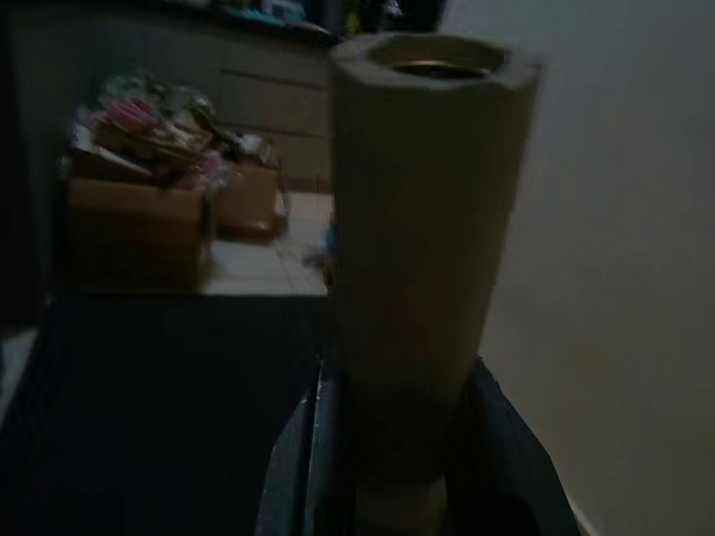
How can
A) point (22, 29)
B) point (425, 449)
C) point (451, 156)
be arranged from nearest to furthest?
1. point (451, 156)
2. point (425, 449)
3. point (22, 29)

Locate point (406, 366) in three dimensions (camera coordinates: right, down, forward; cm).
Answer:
(0.7, 1.5, 7.0)

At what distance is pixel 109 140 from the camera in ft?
4.158

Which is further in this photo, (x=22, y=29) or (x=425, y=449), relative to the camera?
(x=22, y=29)

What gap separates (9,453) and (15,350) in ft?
0.916

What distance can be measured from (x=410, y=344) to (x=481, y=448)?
0.065 ft

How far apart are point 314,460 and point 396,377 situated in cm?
1.7

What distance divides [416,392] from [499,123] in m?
0.041

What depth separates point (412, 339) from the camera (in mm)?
67

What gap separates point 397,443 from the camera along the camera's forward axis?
0.081 m

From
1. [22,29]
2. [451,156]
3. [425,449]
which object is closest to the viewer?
[451,156]

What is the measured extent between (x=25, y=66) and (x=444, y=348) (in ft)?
3.900

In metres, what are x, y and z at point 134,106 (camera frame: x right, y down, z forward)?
(-0.641, -0.464, 1.335)

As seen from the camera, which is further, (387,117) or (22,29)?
(22,29)

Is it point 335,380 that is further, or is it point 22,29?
point 22,29

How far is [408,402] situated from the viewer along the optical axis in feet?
0.247

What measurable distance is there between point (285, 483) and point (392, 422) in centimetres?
2.0

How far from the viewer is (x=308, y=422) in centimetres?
7.4

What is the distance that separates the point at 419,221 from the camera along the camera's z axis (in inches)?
2.54

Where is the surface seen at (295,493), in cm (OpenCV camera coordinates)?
(-0.9, 3.1, 6.5)

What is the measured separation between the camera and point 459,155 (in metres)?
0.061

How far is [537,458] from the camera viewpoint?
0.070 m

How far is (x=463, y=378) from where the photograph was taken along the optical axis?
0.077 meters
